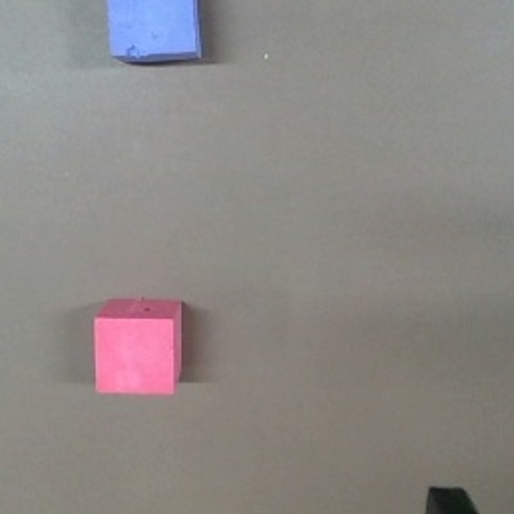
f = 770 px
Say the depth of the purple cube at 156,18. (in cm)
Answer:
54.1 cm.
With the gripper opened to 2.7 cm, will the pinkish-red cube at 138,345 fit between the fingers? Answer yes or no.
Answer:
No.
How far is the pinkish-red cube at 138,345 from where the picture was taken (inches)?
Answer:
22.8 in.
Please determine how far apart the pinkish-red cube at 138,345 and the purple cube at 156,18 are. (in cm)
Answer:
23.8 cm.
